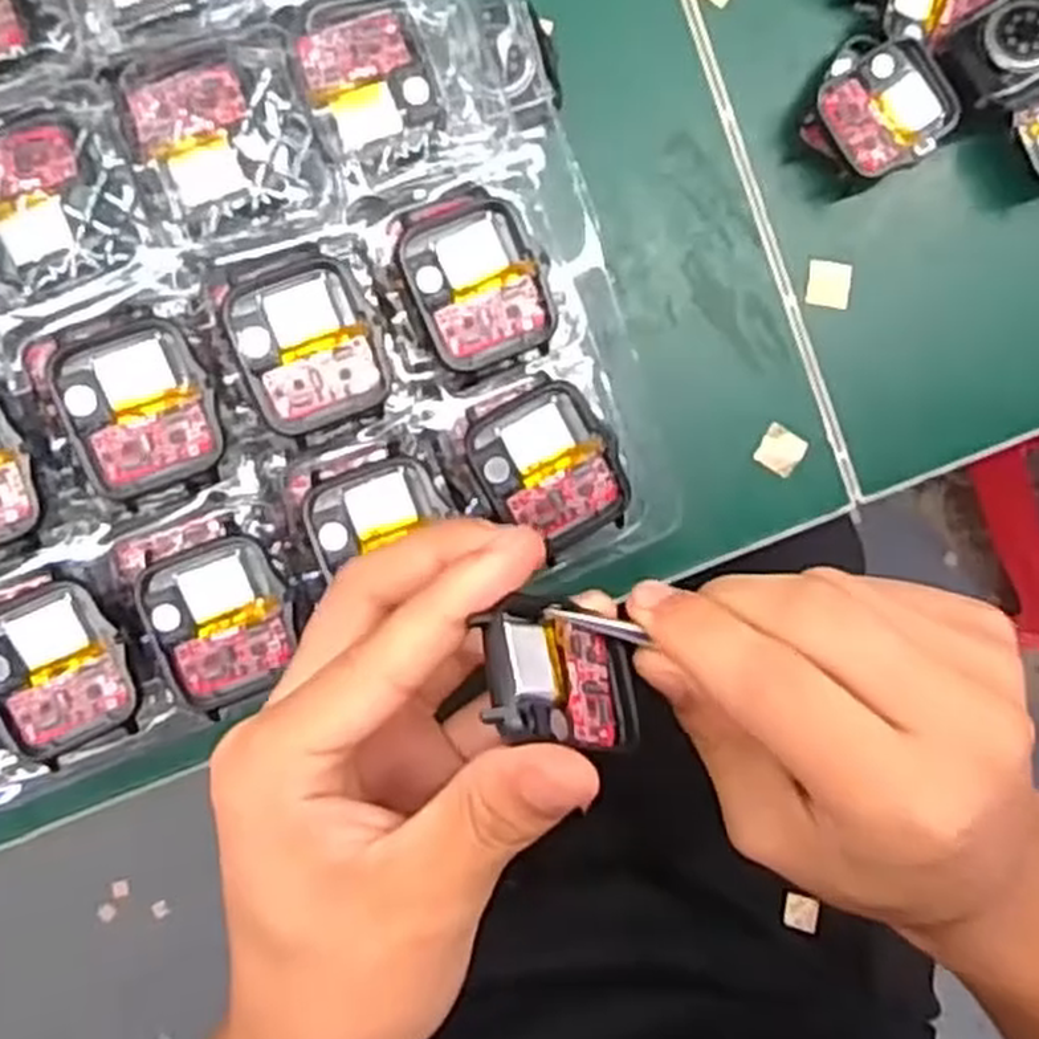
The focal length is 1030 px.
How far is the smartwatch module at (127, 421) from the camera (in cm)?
27.3
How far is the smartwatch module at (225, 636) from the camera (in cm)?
28.2
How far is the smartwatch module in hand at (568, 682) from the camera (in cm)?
24.2
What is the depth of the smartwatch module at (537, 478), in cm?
28.9
